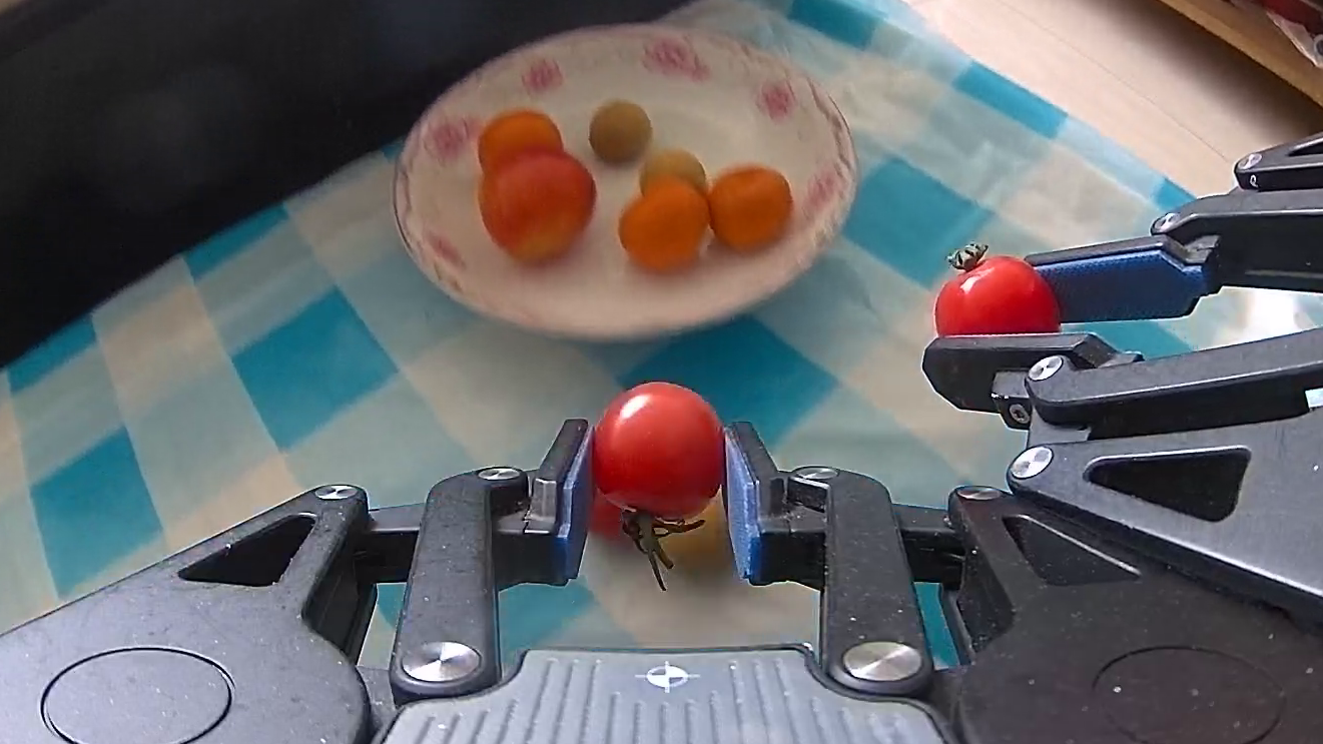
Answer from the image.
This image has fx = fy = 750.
Is the mandarin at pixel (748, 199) thinner than 0.7 inches in width?
A) No
B) Yes
=> A) No
To reach the blue checked cloth at pixel (286, 357), which is stationary, would the red cherry tomato at pixel (659, 439) move closer to the camera or farther from the camera?
A) closer
B) farther
=> B) farther
For the mandarin, the stationary target, which direction must the blue checked cloth at pixel (286, 357) be moved horizontally in the image?
A) left
B) right
=> B) right
